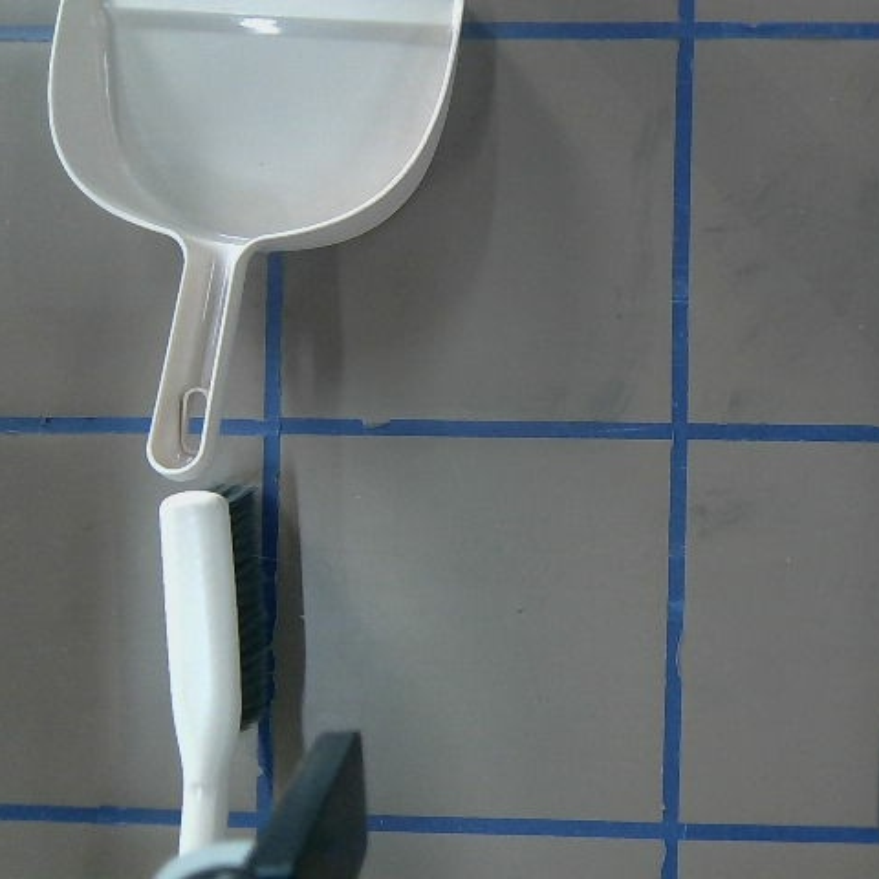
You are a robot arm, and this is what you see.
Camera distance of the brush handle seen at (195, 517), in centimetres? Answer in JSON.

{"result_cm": 45.3}

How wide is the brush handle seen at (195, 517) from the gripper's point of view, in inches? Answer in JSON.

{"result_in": 1.4}

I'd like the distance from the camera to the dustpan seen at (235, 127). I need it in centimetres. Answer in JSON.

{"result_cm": 50.7}

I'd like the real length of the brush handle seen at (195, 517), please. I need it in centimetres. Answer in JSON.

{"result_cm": 18.7}

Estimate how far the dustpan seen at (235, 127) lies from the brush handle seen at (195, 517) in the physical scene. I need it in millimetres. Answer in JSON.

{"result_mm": 235}

